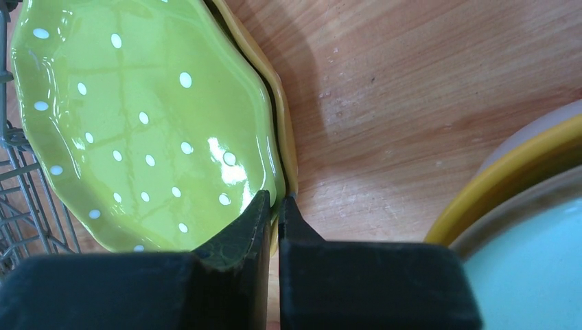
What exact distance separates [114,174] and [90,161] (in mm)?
24

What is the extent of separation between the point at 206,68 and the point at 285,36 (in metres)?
0.044

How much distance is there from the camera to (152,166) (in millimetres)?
196

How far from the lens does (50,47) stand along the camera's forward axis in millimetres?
189

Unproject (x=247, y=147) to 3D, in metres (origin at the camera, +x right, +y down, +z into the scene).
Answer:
(-0.022, -0.009, 0.160)

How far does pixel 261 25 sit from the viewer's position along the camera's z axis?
0.148m

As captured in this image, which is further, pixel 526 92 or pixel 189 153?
pixel 189 153

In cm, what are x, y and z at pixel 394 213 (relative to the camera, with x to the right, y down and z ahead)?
(5.5, 2.6, 15.3)

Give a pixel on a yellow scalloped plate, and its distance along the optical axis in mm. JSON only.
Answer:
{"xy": [285, 137], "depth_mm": 146}

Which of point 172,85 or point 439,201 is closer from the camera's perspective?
point 439,201

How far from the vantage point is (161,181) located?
0.648ft

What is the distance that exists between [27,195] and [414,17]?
336 millimetres

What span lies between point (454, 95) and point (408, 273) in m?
0.112

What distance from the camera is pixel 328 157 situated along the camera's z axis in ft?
0.520

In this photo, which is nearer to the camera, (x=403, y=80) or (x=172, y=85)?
(x=403, y=80)

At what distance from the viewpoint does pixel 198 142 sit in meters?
0.174

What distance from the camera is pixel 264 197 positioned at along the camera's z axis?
13.2cm

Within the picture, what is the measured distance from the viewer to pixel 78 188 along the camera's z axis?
22.3 centimetres

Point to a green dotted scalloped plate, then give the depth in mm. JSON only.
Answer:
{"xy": [137, 117], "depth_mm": 186}

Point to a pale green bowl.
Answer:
[528, 255]
